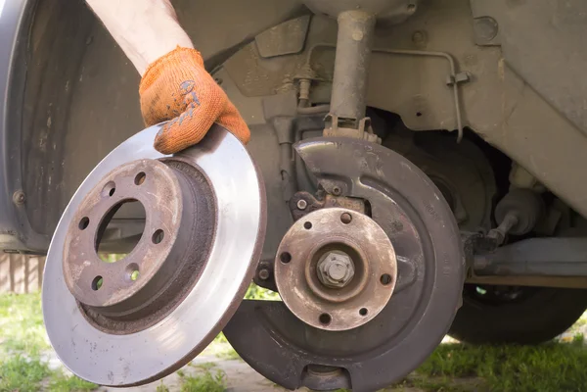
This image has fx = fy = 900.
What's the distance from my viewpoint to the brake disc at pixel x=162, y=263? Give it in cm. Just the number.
86.9
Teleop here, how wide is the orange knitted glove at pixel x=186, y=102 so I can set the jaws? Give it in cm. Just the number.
9.4
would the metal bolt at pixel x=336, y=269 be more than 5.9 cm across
No.
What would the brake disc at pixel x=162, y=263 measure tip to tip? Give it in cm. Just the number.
28.6
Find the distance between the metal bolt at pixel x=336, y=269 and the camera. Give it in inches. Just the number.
37.2
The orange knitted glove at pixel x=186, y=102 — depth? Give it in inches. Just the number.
36.4
